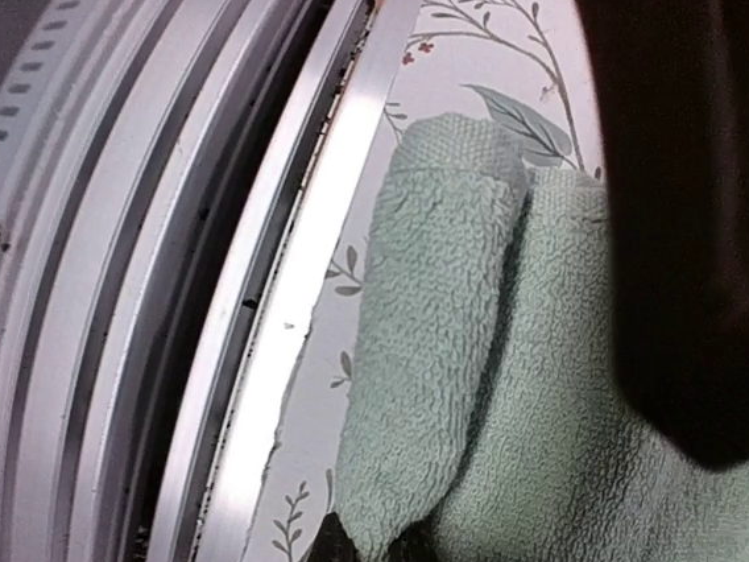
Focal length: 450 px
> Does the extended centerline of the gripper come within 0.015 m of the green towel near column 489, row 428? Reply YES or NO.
NO
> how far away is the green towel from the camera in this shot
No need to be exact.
The green towel appears at a camera distance of 0.09 m.
